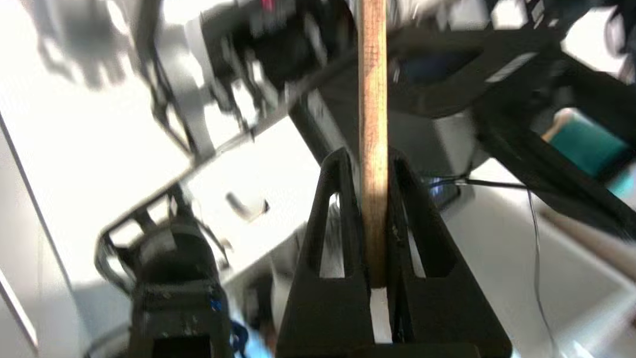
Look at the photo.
In the real scene, point [165, 201] and point [160, 29] are separated by 382 millimeters, point to point.
The distance from point [237, 162] to point [217, 170] is 27 millimeters.
The camera sees point [208, 107] at a depth of 838 millimeters.
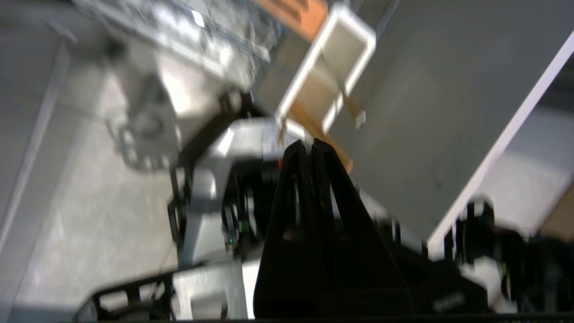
In the real scene, point [424, 111] and point [499, 129] are separated by 90 millimeters, point to point.
The distance from point [393, 127] to point [195, 252] is 685 millimeters.
The camera sees point [523, 110] at a depth of 236 millimeters.
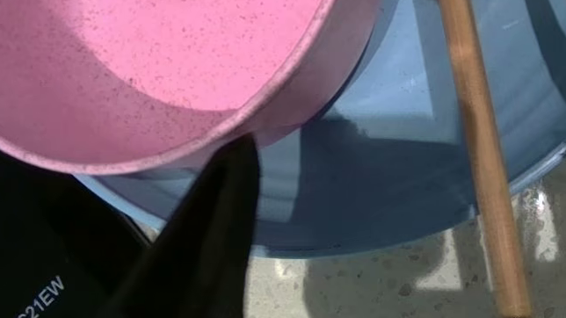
In the real scene, point [125, 244] and the pink bowl @ [134, 4] are separated by 74 millimeters, point to point.
The distance from point [533, 25] to point [70, 152] is 123 millimeters.
The camera sees the pink bowl @ [134, 4] at a depth of 181 millimeters.
